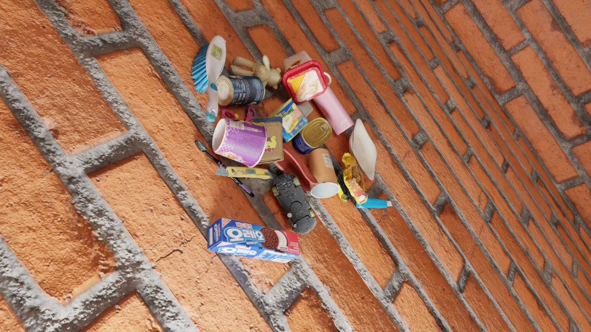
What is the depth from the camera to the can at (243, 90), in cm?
107.7
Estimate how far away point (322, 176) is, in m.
1.117
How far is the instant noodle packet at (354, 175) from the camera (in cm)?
123.1
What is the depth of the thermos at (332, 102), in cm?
133.0
